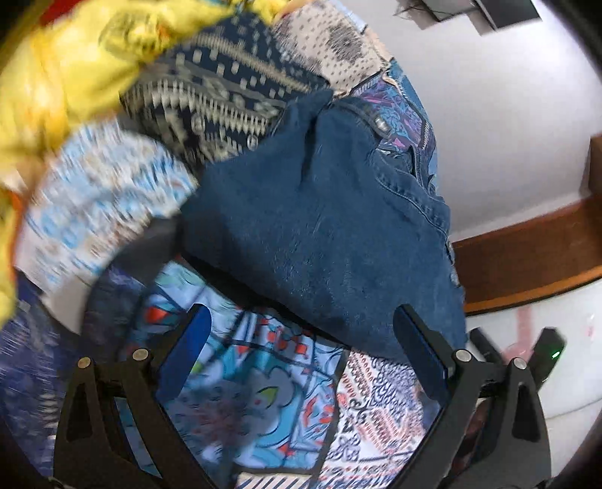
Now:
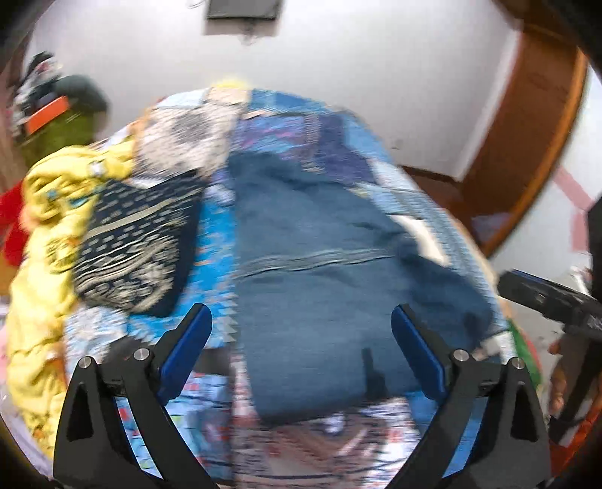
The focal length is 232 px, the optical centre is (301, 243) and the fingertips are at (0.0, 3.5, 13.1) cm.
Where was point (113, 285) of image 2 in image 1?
[215, 131]
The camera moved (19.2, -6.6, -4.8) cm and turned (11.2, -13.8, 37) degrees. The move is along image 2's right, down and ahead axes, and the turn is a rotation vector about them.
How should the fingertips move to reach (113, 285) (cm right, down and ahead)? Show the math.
Same point in image 1: (215, 131)
Lens distortion: too large to triangulate
Depth: about 23.0 cm
Right of the camera: about -25.0 cm
Down from the camera: about 5.6 cm
From the fingertips = (right, down, depth) - fingertips = (-25.0, 5.6, 23.0) - (0.0, 3.5, 13.1) = (-25.0, 2.1, 9.9) cm
Between the fingers? no
